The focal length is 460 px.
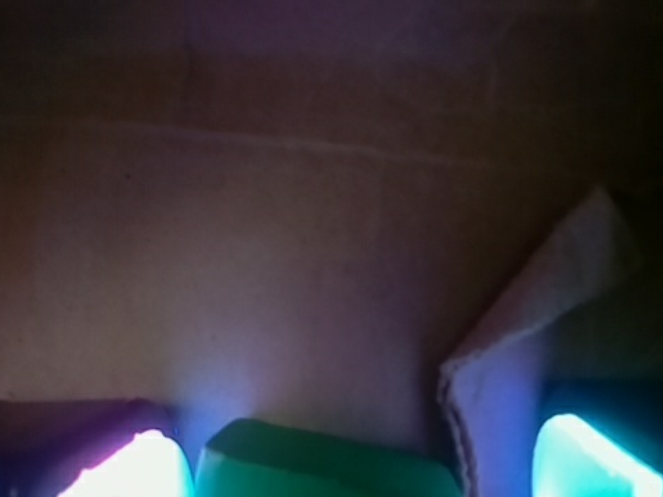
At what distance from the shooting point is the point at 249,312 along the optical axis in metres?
0.08

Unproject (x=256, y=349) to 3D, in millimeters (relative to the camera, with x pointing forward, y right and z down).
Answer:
(77, -13, 17)

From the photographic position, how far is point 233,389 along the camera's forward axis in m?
0.08

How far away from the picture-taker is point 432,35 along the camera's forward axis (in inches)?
3.21

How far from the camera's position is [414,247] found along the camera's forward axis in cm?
7.9

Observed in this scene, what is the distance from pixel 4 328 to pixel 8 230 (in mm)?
17

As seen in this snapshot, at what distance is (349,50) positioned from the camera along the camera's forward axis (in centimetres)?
8.2

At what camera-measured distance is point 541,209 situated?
0.08 metres

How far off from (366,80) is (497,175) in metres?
0.03

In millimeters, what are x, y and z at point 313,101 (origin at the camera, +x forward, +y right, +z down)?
(83, -3, -26)

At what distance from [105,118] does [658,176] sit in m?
0.10

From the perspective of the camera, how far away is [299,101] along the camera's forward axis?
0.08 metres

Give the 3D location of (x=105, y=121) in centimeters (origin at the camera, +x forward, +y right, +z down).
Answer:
(8.2, -4.1, -2.3)

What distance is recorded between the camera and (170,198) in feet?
0.26

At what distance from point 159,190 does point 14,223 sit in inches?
1.07

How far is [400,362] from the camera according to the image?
0.253ft

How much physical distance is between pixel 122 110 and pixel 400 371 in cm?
6.8
